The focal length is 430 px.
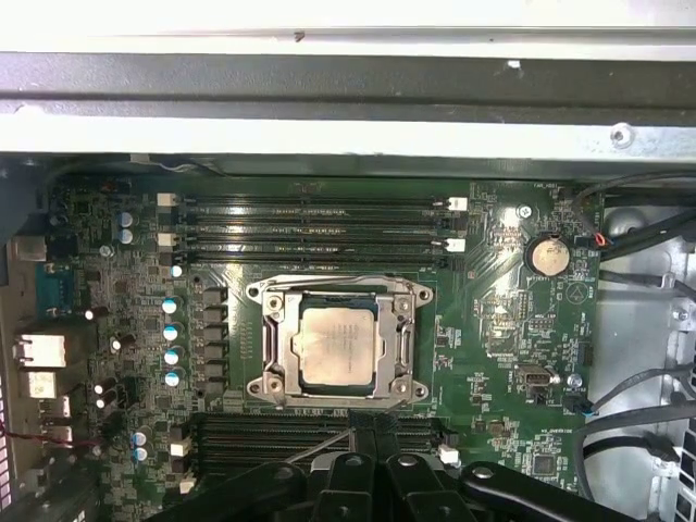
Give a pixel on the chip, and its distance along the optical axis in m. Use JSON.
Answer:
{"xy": [338, 346], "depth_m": 0.237}

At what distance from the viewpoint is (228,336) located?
24.5 cm

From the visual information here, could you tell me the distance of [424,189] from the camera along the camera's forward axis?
232 mm

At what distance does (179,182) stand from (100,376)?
12.2 centimetres

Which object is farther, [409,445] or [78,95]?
[409,445]

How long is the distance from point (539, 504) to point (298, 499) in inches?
2.24

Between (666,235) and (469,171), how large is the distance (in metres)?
0.126

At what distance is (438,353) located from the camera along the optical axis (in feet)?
0.803

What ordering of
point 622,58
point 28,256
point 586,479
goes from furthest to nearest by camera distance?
point 586,479
point 28,256
point 622,58

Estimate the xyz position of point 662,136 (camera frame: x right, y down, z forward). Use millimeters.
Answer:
(62, -26, 84)

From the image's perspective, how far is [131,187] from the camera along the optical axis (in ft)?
0.774

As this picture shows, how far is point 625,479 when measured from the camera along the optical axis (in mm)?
266

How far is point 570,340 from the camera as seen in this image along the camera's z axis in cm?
24.3

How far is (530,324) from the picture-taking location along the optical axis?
0.794 ft

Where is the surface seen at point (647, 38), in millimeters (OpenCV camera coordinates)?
(57, -43, 80)

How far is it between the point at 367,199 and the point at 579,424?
18.0 centimetres

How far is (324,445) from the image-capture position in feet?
0.795

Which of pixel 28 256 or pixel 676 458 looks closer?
pixel 28 256
